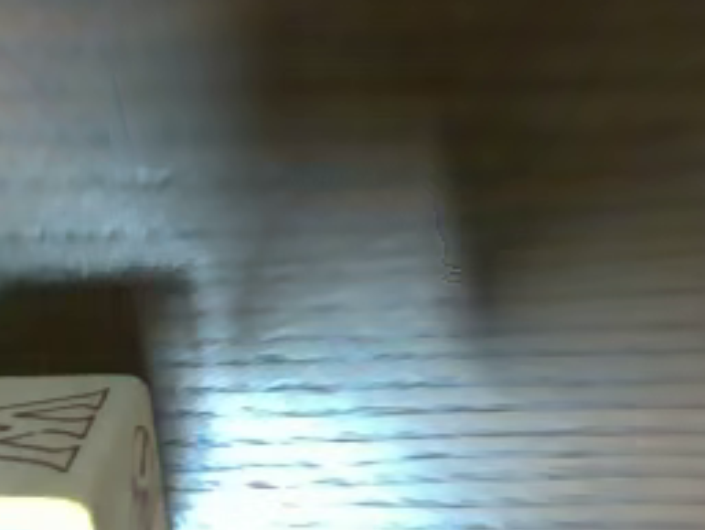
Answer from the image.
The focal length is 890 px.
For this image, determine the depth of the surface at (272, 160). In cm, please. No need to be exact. Approximately 11 cm.
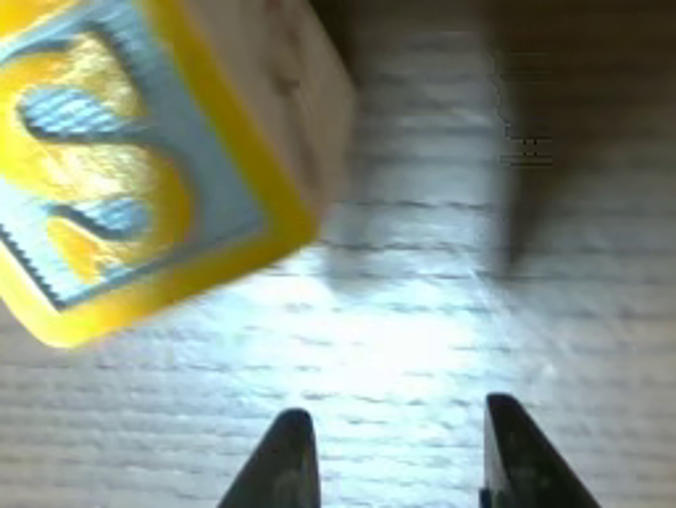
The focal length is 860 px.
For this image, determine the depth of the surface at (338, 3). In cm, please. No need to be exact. Approximately 9 cm.
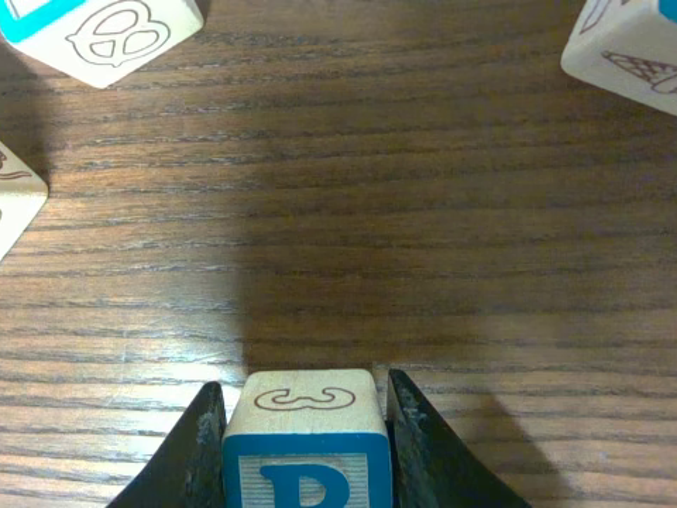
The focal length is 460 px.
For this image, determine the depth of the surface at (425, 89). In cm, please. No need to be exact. Approximately 10 cm.
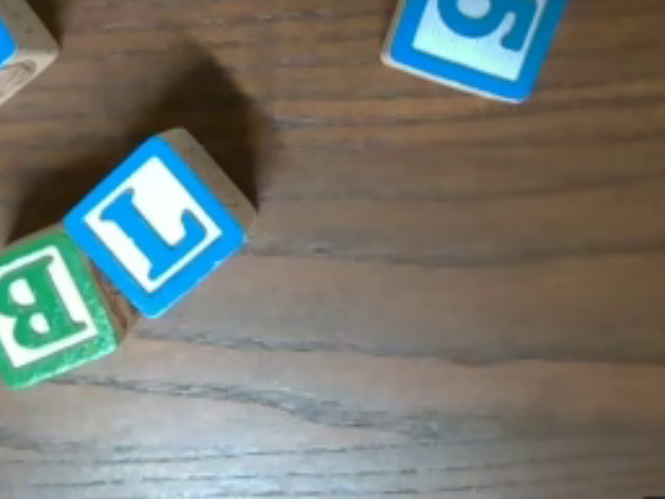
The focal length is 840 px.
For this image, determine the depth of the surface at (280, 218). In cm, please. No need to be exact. Approximately 21 cm.
